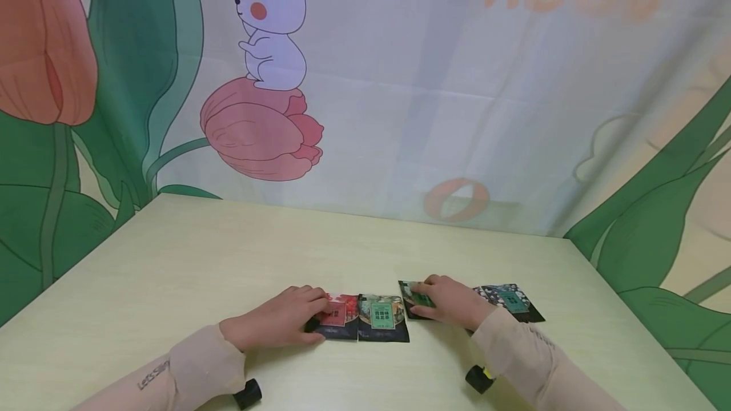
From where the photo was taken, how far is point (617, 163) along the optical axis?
61.8cm

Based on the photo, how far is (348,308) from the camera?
48.2cm

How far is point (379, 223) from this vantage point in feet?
2.279

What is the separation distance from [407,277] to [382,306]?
0.309 ft

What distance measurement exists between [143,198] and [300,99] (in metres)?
0.420

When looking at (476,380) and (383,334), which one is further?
(383,334)

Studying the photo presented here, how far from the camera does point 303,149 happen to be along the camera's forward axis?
0.603 metres

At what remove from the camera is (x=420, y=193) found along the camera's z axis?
65.9 cm

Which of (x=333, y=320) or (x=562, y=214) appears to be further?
(x=562, y=214)

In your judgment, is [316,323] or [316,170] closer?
[316,323]

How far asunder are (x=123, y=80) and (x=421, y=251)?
65.8 cm

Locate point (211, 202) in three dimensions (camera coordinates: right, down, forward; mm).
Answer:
(-357, -10, 684)

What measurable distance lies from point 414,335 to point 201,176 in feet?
1.865

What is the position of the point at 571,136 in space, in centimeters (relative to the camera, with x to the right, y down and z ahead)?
(40.2, -15.1, 57.6)

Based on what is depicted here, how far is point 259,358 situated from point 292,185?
38.2 cm

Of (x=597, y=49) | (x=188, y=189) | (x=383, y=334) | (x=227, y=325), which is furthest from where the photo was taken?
(x=188, y=189)

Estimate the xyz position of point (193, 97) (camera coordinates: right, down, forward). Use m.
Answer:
(-0.313, -0.221, 0.537)

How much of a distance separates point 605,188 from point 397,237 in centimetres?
48.2

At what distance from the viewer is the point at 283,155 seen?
0.613 m

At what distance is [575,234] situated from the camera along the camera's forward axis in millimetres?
741

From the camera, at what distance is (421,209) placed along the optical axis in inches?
27.12

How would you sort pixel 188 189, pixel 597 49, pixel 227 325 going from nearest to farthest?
pixel 227 325, pixel 597 49, pixel 188 189

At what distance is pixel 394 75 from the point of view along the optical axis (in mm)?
513
